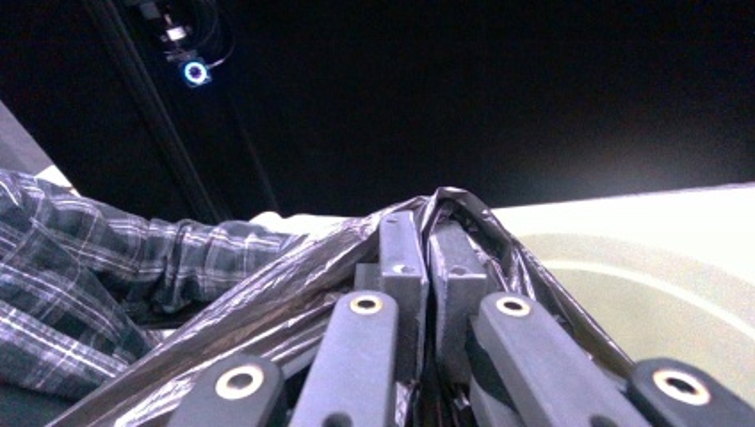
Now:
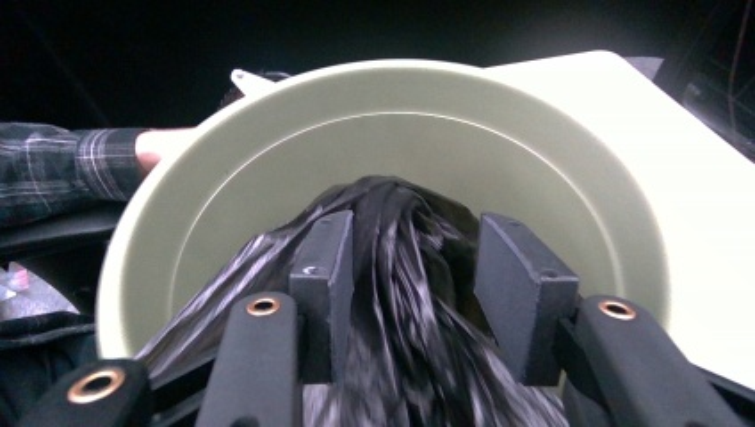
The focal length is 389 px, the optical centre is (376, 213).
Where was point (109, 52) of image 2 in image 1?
[291, 156]
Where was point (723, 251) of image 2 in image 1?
out of view
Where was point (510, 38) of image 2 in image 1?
[671, 158]
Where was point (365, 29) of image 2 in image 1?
[511, 146]
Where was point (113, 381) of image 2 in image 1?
on the gripper
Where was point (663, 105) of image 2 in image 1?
out of view
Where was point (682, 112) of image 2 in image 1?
out of view
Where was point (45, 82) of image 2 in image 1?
[242, 176]
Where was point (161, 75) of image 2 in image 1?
[325, 175]
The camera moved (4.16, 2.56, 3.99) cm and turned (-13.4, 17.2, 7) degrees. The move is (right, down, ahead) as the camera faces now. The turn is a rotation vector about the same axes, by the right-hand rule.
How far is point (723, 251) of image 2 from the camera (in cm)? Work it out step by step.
Match in image 1: out of view, so can't triangulate
Depth ~ 35.2 cm
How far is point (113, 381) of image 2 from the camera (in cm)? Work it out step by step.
Match in image 1: it moves with the camera, so can't triangulate
Depth ~ 5.3 cm
